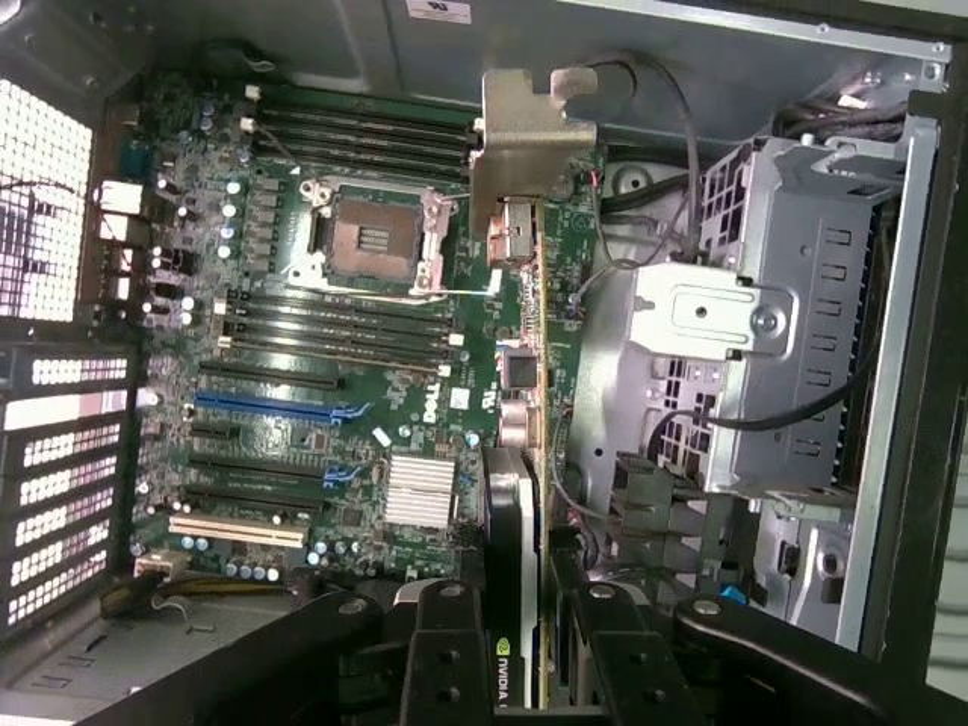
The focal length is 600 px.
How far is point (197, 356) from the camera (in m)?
0.39
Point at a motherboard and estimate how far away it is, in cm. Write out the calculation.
Position in the image: (341, 344)
Opposite edges: (143, 320), (576, 364)
Size in the image = √((576 - 143)² + (364 - 320)²) = 435 px
Physical size ≈ 28.3 cm
Distance from the camera = focal length × physical size / size in the image = 600 × 28.3 / 435 = 39.0 cm
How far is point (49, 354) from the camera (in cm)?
30.1
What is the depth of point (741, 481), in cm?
30.5
